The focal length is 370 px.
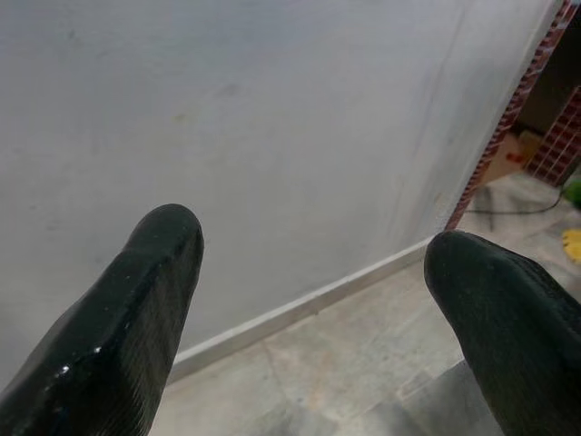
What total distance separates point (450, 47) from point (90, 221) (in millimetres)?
721

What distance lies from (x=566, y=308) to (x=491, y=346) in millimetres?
18

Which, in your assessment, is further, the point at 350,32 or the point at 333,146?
the point at 333,146

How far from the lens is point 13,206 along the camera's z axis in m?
0.457

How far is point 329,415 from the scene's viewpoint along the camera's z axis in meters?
0.875

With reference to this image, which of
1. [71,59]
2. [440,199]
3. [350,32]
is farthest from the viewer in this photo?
[440,199]

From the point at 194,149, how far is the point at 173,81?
10.8 centimetres

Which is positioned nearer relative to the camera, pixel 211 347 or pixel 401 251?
pixel 211 347

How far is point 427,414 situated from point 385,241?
0.454m

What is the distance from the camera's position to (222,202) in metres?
0.646

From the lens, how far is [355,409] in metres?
0.894

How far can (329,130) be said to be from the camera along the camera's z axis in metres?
0.683

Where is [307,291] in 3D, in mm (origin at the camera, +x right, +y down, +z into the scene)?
(33, 193, 1006)

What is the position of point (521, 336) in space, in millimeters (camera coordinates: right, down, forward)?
(42, 21, 68)

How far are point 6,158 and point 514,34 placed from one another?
3.177ft

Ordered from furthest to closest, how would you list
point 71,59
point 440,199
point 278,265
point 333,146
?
point 440,199, point 278,265, point 333,146, point 71,59

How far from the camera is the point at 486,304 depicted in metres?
0.078

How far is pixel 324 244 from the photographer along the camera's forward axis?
905mm

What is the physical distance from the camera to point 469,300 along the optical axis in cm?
8.4

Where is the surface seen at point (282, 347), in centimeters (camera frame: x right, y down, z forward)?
(-3.3, 33.9, 98.3)

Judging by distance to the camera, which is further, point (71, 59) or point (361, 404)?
point (361, 404)

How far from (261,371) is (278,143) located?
0.596 metres

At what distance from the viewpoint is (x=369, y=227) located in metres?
0.977
